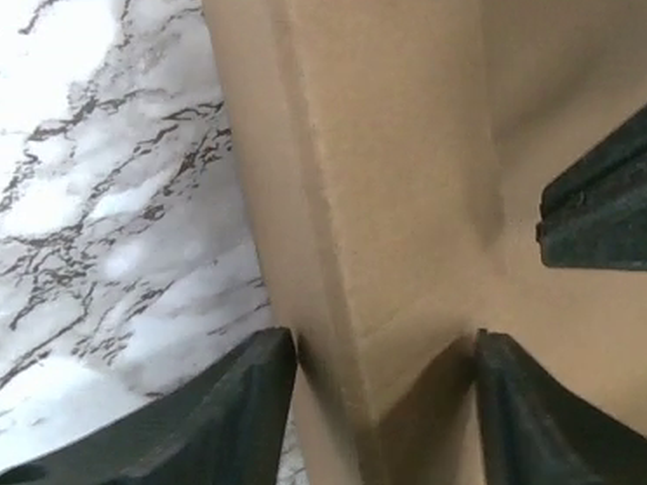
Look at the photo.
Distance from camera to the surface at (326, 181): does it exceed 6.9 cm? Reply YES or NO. YES
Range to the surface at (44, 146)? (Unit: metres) Close to 0.157 m.
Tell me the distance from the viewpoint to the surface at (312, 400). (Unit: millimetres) Around 155 mm.
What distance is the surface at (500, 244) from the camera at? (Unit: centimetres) Somewhere near 14.5 cm.
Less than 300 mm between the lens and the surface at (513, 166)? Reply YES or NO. YES
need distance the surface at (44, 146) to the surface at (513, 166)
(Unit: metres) ~0.121 m
